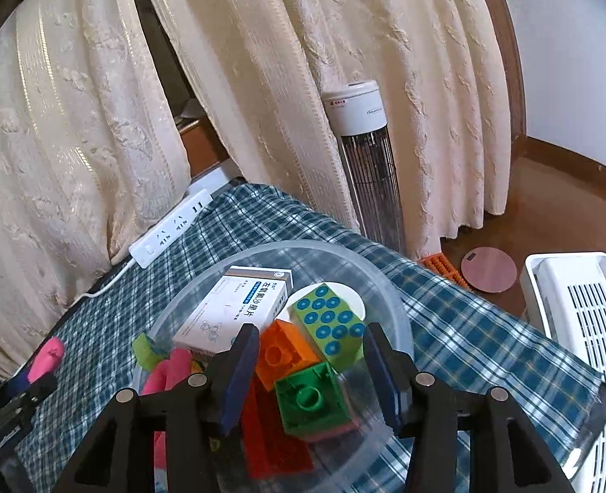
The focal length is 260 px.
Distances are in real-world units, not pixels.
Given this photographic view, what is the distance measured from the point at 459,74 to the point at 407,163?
0.440 metres

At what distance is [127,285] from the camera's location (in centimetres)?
38.9

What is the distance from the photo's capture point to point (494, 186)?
972 millimetres

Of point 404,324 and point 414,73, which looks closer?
point 404,324

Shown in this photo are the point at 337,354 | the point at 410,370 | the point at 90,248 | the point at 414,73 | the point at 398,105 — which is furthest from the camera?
the point at 398,105

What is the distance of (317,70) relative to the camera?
0.464m

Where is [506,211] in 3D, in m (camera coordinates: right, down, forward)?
(1.118, -0.216, 1.122)

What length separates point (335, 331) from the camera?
14.3cm

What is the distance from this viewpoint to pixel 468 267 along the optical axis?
0.978 meters

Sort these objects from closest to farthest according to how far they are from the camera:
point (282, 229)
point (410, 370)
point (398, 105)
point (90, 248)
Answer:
point (410, 370)
point (282, 229)
point (90, 248)
point (398, 105)

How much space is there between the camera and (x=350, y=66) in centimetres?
57.1

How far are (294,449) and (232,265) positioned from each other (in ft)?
0.585

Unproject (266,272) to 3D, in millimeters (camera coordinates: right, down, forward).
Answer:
(-32, 23, 230)

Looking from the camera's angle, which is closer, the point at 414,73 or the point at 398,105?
the point at 414,73

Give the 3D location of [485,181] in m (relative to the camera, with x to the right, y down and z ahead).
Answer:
(0.845, -0.317, 0.984)

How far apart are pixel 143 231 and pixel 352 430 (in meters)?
0.432

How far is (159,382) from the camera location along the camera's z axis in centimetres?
14.0

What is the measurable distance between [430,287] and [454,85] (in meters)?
0.886

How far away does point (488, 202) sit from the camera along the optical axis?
41.02 inches

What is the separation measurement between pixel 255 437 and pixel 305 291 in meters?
0.113

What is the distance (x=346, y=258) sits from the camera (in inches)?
7.79

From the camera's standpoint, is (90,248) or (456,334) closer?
(456,334)

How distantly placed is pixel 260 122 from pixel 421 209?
0.571 meters
